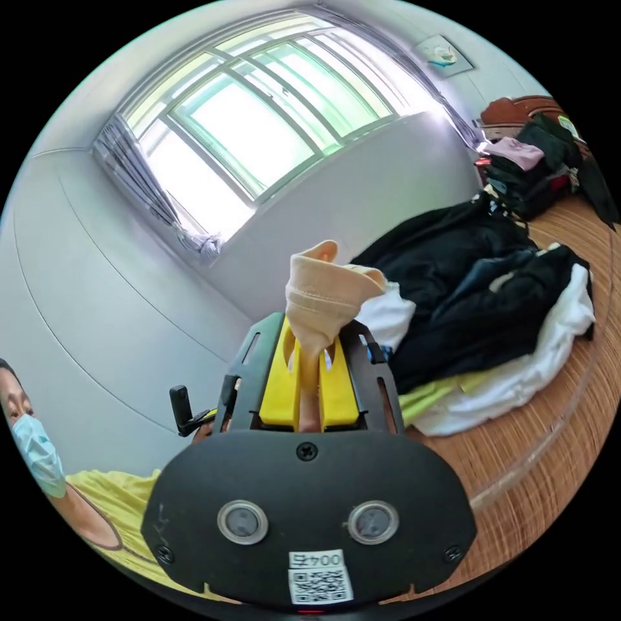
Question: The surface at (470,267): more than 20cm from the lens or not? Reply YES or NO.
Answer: YES.

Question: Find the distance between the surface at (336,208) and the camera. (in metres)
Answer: 1.285

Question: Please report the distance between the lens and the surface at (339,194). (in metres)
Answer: 1.229

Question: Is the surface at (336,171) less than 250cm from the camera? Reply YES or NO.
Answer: YES.

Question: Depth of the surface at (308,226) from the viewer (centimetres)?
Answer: 134.4

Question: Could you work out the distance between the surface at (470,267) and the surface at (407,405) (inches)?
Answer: 15.5

